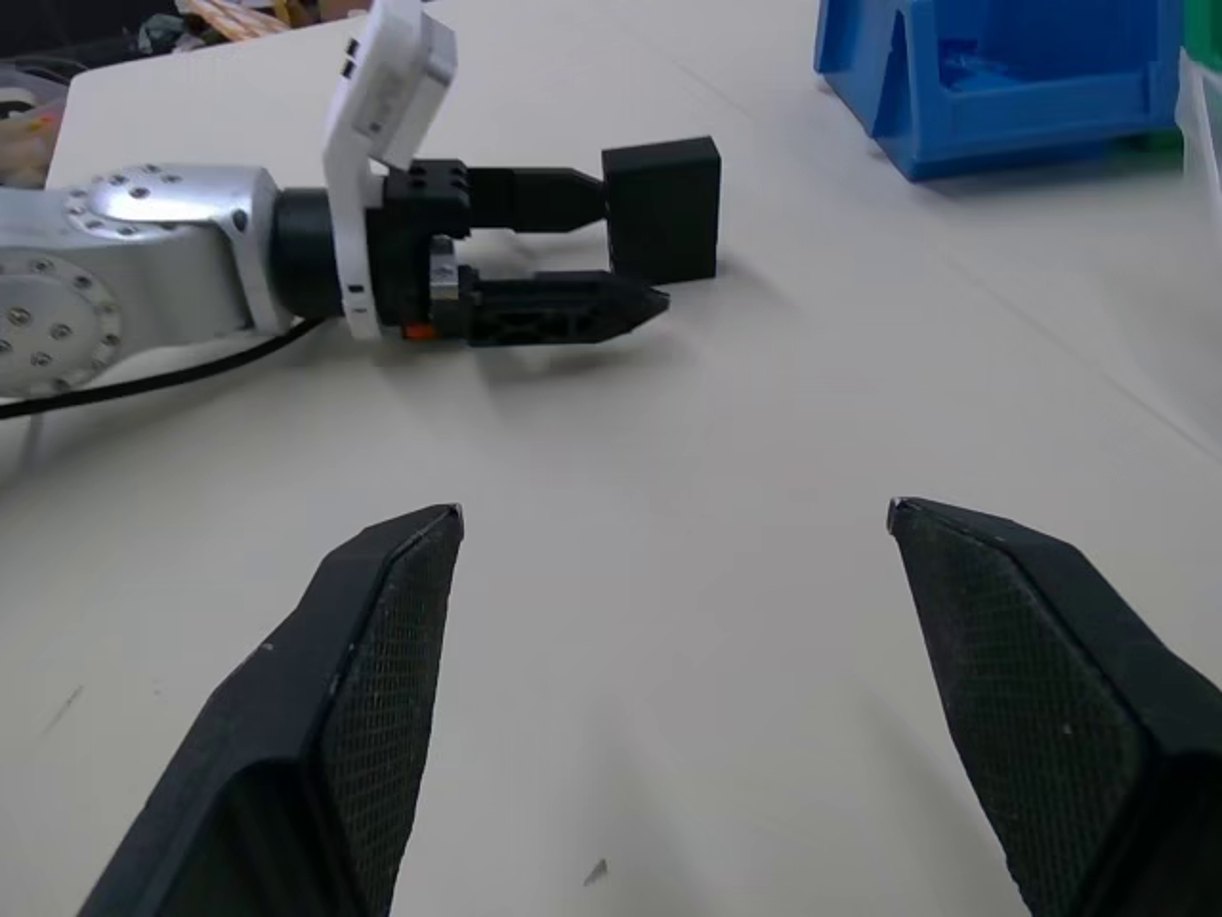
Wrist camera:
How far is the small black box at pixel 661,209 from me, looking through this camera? 303 millimeters
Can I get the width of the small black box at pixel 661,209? 46 millimeters
